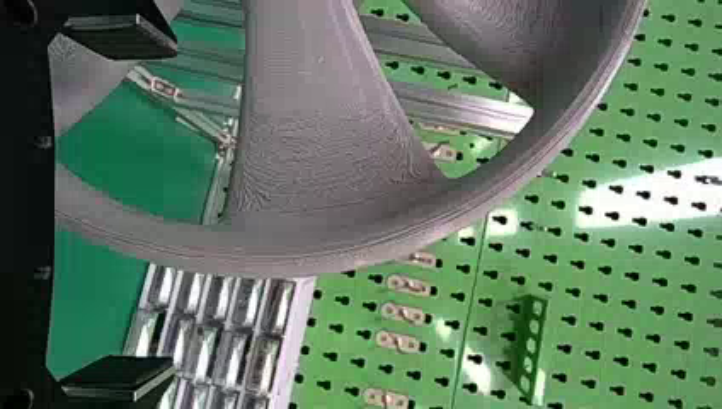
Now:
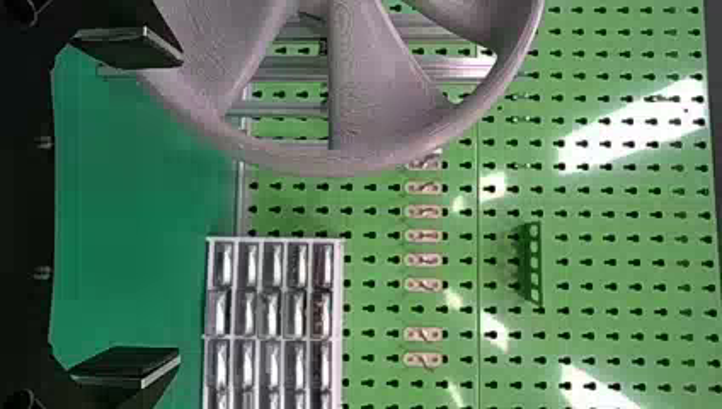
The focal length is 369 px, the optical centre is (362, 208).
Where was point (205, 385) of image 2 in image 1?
out of view
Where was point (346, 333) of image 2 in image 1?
[299, 379]
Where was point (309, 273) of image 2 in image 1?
[260, 310]
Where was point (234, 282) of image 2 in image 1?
[171, 302]
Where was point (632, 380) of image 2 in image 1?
out of view
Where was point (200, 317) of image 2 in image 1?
[122, 337]
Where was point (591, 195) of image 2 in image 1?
[613, 277]
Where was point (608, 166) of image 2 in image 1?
[639, 247]
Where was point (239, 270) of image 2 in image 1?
[180, 289]
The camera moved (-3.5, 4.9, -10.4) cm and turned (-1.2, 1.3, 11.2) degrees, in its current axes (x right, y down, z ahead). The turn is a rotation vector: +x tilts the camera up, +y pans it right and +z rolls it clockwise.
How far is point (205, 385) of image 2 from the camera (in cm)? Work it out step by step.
Same point in image 1: out of view, so can't triangulate
Depth ≈ 59.6 cm
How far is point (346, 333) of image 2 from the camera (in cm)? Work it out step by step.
Same point in image 1: (299, 379)
Lens distortion: small
Without the rotation = (299, 379) rotated by (1.2, -1.3, -11.2) degrees = (325, 380)
Parallax in y = 380 - 333 = 47 px
Pixels from centre = 380 - 208 = 172 px
Depth = (focal length * move down - pixels from centre * move ahead) / parallax = (369 * 4.9 - 172 * (-10.4)) / 47 = (1808.1 - (-1788.8)) / 47 = 3596.9 / 47 = 76.5 cm
